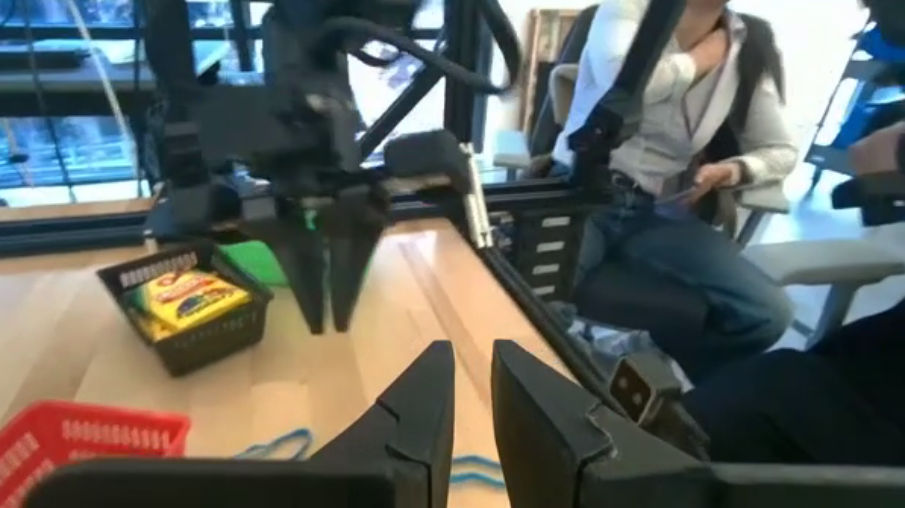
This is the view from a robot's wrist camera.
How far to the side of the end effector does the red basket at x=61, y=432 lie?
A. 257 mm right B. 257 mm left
B. 257 mm left
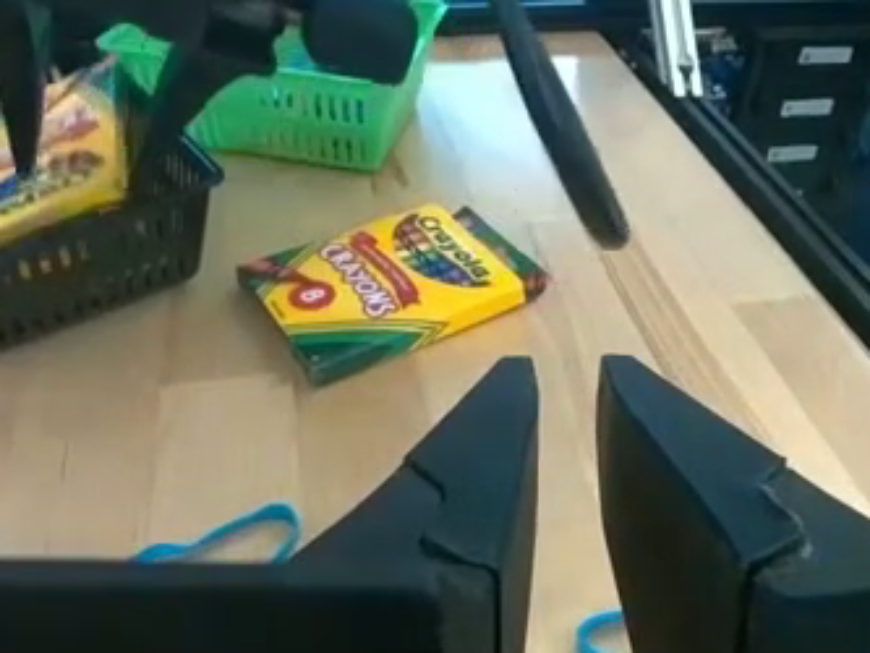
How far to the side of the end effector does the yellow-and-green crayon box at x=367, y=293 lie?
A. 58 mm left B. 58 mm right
A. 58 mm left
